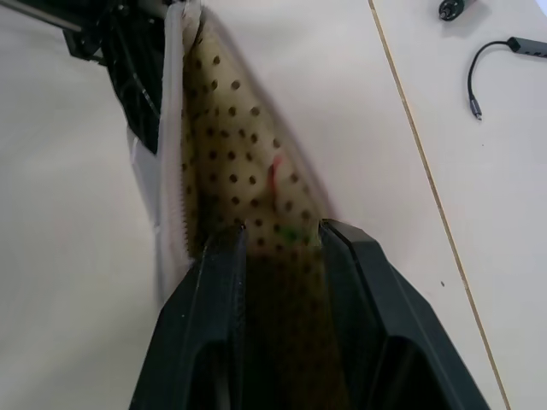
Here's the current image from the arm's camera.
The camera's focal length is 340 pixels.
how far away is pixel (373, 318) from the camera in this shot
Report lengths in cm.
That's 6.2 cm.
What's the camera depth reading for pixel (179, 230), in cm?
Its depth is about 8.8 cm.
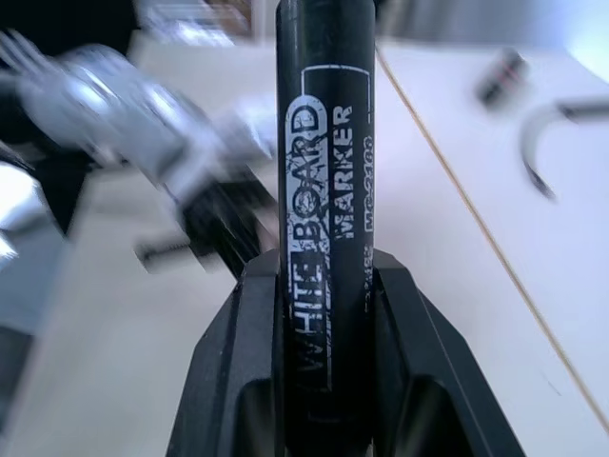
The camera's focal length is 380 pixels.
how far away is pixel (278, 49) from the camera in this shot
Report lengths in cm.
That's 7.1 cm.
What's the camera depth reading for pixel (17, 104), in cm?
Its depth is about 26.4 cm.
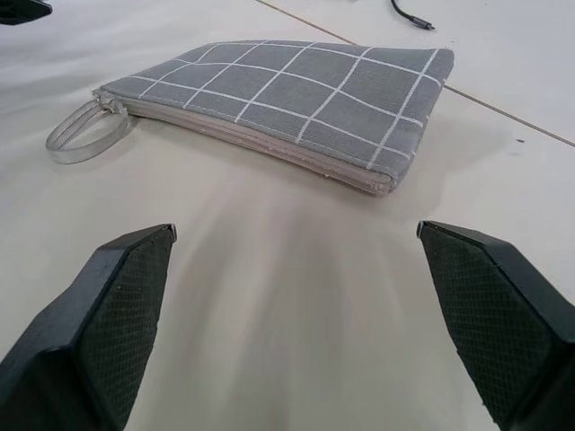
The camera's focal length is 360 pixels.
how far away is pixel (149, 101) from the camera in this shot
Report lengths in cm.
That's 19.9 cm.
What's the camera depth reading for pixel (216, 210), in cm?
Its depth is about 16.8 cm.
